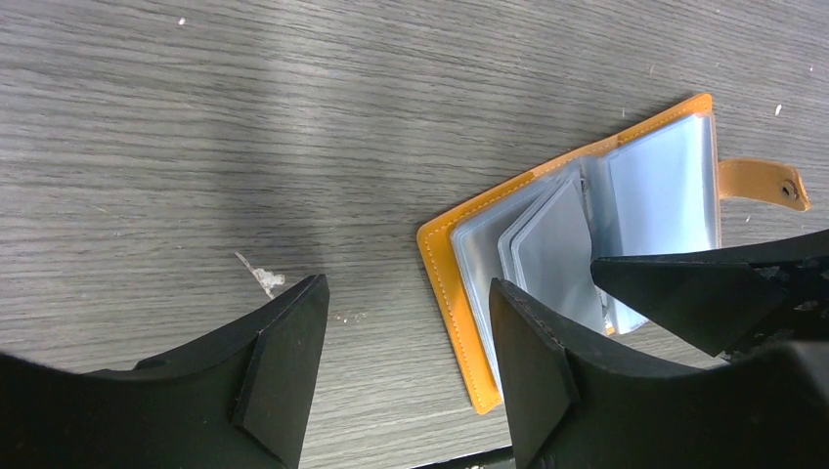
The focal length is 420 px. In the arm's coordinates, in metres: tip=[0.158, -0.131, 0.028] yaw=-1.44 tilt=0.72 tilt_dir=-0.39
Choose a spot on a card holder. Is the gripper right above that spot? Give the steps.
Card holder: pixel (445, 283)
Where the gripper would land: (387, 270)
Error right in the image ~ 0.023 m
Error up in the image ~ -0.008 m
Image right, in the arm's axes = (cos(yaw), sin(yaw)) = (cos(-1.44), sin(-1.44)) = (0.130, -0.991)
Image up, in the arm's axes = (-sin(yaw), cos(yaw)) = (0.991, 0.130)
Move = error right * image right + error up * image up = 0.023 * (0.130, -0.991) + (-0.008) * (0.991, 0.130) = (-0.005, -0.024) m
Target = tip + move = (0.158, -0.131) + (-0.005, -0.024) = (0.153, -0.155) m
Length of the move = sqrt((-0.005)**2 + (-0.024)**2) = 0.025 m
Lined up (within 0.02 m)? 0.025 >= 0.02, so no
